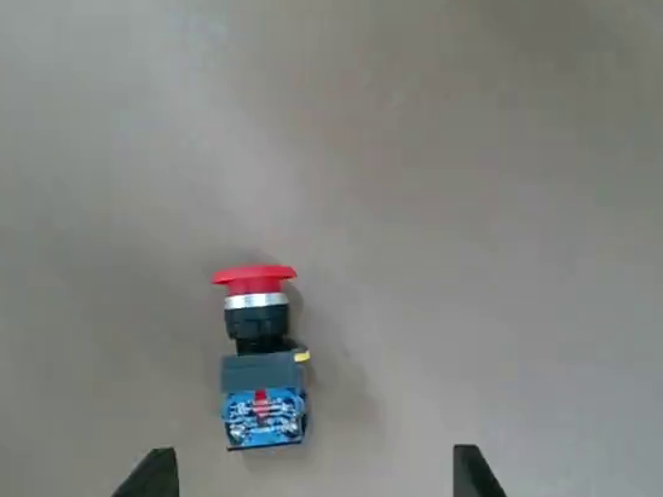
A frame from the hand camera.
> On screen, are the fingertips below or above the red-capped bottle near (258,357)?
below
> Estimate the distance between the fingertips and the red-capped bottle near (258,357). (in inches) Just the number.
2.2
